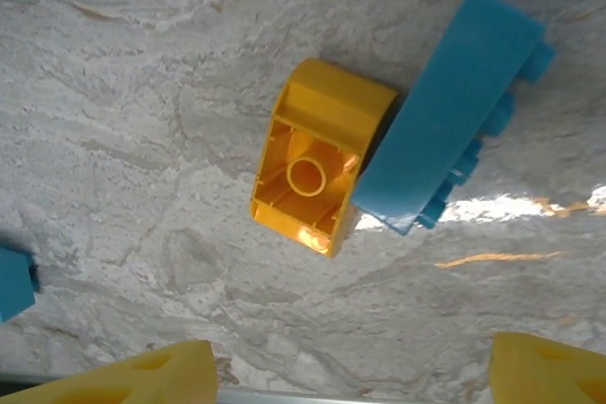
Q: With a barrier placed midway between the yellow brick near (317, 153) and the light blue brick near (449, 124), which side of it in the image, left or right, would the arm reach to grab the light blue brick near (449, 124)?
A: right
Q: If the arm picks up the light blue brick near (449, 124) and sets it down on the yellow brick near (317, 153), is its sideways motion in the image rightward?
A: no
